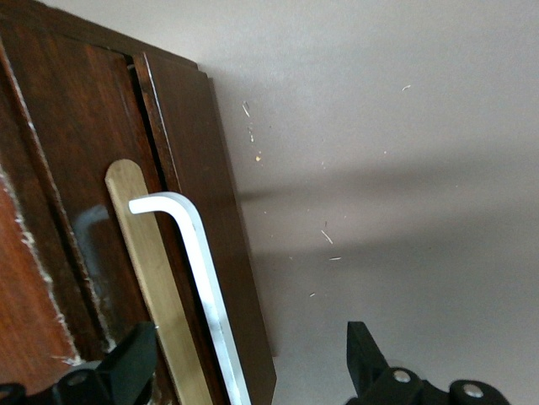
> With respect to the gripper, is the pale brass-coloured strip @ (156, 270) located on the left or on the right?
left
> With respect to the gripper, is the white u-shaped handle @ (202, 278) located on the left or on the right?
left
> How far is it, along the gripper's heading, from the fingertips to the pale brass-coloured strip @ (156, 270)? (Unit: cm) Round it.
2
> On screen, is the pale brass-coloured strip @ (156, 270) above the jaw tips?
yes
